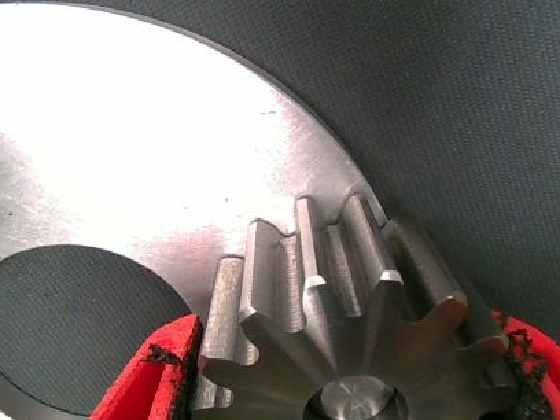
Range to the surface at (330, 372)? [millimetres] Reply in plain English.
The surface at (330, 372) is at a depth of 75 mm.
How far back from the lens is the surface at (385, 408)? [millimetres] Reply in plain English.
Measured from the camera, the surface at (385, 408) is 84 mm away.
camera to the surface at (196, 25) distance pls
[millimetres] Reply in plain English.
In camera coordinates, the surface at (196, 25) has a depth of 94 mm.
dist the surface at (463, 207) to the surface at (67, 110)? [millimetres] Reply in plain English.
In the real scene, the surface at (463, 207) and the surface at (67, 110) are separated by 80 mm, point to point.
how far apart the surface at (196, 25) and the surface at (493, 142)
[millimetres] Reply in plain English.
The real-world distance between the surface at (196, 25) and the surface at (493, 142) is approximately 62 mm.
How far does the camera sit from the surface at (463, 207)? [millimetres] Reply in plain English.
The surface at (463, 207) sits 111 mm from the camera.
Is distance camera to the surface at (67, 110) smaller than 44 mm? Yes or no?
No.
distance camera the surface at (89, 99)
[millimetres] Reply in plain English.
The surface at (89, 99) sits 92 mm from the camera.
